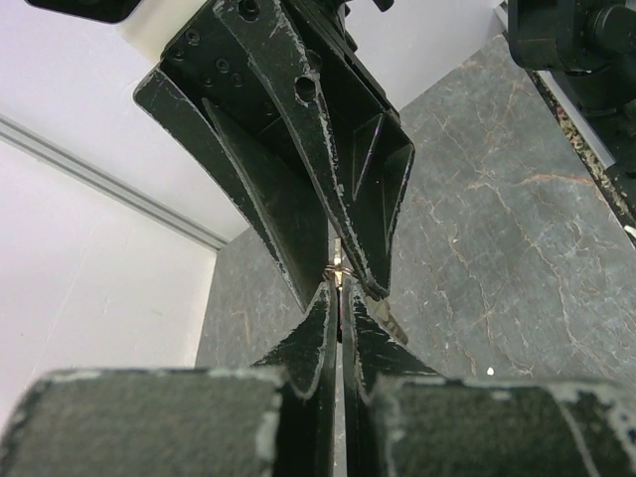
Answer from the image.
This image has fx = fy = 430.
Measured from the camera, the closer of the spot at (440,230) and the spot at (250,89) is the spot at (250,89).
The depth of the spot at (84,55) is 69.5 cm.
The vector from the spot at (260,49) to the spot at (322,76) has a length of 3.0 cm.
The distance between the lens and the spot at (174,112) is 17.9 cm.
